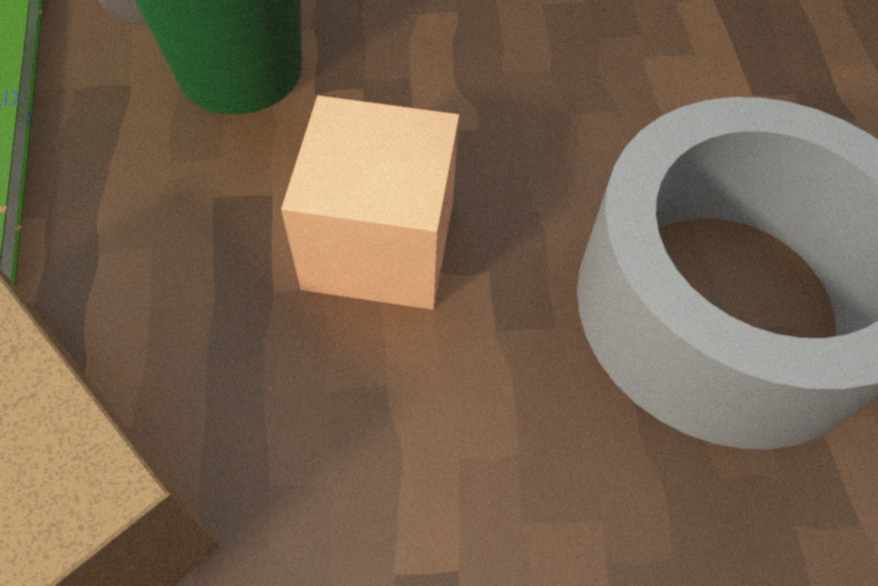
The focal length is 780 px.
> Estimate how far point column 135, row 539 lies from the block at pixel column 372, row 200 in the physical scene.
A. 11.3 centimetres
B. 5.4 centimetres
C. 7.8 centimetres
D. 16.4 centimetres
A.
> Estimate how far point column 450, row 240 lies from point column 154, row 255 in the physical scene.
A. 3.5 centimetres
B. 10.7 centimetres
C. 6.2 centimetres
B.
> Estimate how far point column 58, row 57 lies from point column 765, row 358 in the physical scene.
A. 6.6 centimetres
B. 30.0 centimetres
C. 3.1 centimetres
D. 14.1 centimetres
B.
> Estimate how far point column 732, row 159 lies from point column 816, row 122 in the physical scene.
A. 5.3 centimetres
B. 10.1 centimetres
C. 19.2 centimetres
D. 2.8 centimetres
D.
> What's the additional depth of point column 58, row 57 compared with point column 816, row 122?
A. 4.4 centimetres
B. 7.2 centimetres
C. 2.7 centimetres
B.
